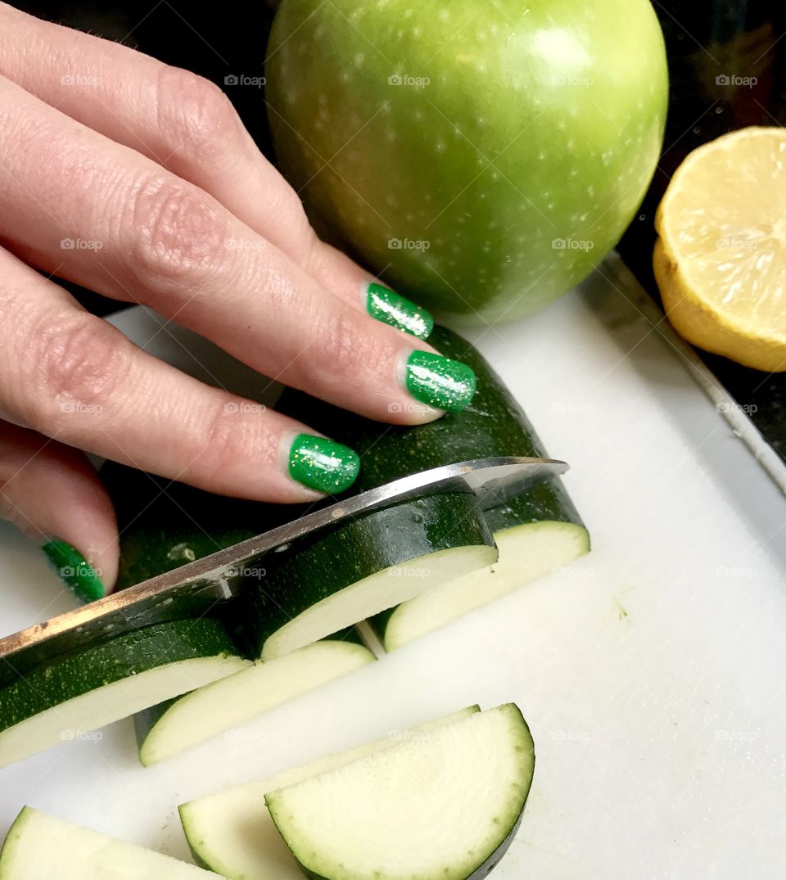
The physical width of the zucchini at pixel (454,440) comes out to 48 millimetres.
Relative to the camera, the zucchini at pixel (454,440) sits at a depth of 228 millimetres.
